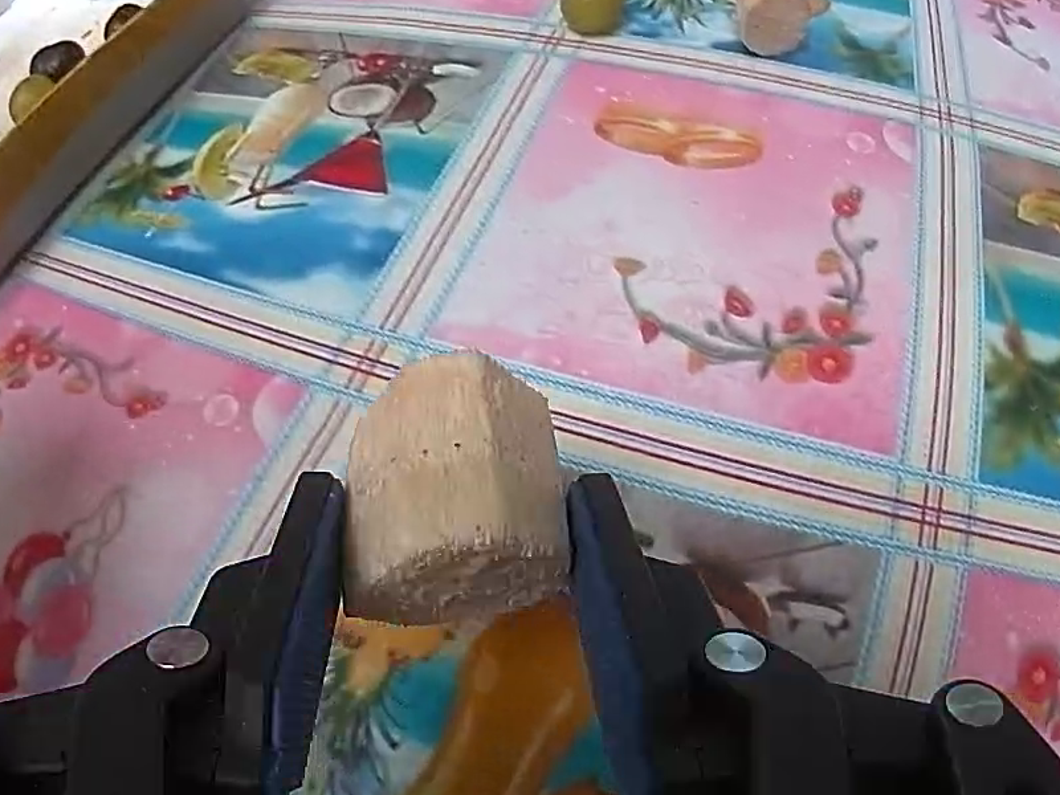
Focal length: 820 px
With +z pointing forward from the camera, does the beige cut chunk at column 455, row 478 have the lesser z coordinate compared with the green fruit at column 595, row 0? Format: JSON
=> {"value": "yes"}
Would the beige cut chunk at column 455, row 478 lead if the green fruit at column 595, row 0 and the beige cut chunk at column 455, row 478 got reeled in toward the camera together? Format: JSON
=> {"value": "yes"}
